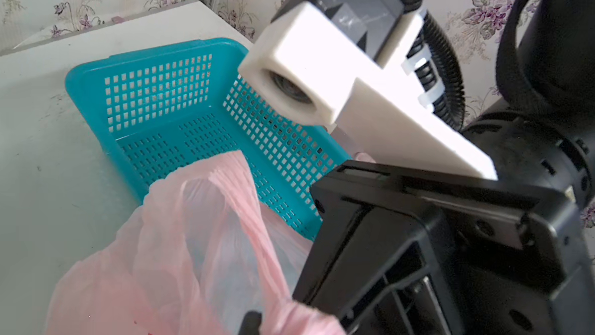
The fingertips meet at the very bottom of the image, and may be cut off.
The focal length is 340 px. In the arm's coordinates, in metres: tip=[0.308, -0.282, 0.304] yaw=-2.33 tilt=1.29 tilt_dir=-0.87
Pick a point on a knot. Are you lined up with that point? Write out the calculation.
Knot: at (304, 330)
Going straight down, the gripper lands at: (268, 328)
Gap right in the image ≈ 0.003 m
Gap up in the image ≈ -0.006 m
Image right, in the arm's axes = (cos(yaw), sin(yaw)) = (cos(-2.33), sin(-2.33)) = (-0.688, -0.725)
Image up, in the arm's axes = (-sin(yaw), cos(yaw)) = (0.725, -0.688)
Move = gap right × image right + gap up × image up = 0.003 × (-0.688, -0.725) + (-0.006) × (0.725, -0.688) = (-0.006, 0.002) m
New position = tip + move = (0.308, -0.282) + (-0.006, 0.002) = (0.302, -0.280) m
Distance to move = √((-0.006)² + 0.002²) = 0.006 m
Lined up (within 0.02 m)? 0.006 < 0.02, so yes
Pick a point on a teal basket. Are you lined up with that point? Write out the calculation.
Teal basket: at (155, 101)
Going straight down, the gripper lands at: (268, 328)
Gap right in the image ≈ -0.082 m
Gap up in the image ≈ 0.349 m
Image right, in the arm's axes = (cos(yaw), sin(yaw)) = (cos(-2.33), sin(-2.33)) = (-0.688, -0.725)
Image up, in the arm's axes = (-sin(yaw), cos(yaw)) = (0.725, -0.688)
Move = gap right × image right + gap up × image up = -0.082 × (-0.688, -0.725) + 0.349 × (0.725, -0.688) = (0.309, -0.181) m
New position = tip + move = (0.308, -0.282) + (0.309, -0.181) = (0.617, -0.463) m
Distance to move = √(0.309² + (-0.181)²) = 0.358 m
Lined up (within 0.02 m)? 0.358 ≥ 0.02, so no
